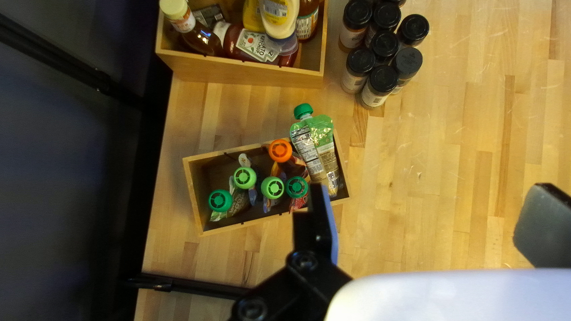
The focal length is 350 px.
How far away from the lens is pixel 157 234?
64.7cm

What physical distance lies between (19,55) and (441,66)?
70.0cm

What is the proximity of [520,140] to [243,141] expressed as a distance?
1.647 ft

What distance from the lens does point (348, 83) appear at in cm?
62.0

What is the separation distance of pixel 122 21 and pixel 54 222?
45.0cm

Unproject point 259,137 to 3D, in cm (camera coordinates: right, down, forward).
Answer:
(-4.9, -4.3, 66.2)

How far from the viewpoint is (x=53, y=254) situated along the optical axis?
2.013 ft

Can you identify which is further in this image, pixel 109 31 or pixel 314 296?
pixel 109 31

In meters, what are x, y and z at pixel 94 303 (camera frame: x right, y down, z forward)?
(-0.408, 0.307, 0.732)

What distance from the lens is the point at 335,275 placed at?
0.327ft

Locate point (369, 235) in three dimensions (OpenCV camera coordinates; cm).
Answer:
(15.1, 13.5, 62.6)

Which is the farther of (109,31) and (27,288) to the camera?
(109,31)

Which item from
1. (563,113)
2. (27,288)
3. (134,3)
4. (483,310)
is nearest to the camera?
(483,310)

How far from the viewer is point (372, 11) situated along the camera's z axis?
1.901 feet

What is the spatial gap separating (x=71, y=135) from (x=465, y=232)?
2.406ft

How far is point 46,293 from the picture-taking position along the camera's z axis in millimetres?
599

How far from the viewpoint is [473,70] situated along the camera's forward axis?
657 millimetres

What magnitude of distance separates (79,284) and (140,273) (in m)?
0.153

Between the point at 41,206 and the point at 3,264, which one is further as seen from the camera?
the point at 41,206

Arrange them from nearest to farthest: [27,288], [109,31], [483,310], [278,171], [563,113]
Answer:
1. [483,310]
2. [278,171]
3. [27,288]
4. [563,113]
5. [109,31]

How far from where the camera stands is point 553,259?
5.16 inches

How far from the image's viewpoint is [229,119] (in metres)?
0.669

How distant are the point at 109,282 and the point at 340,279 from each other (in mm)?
837
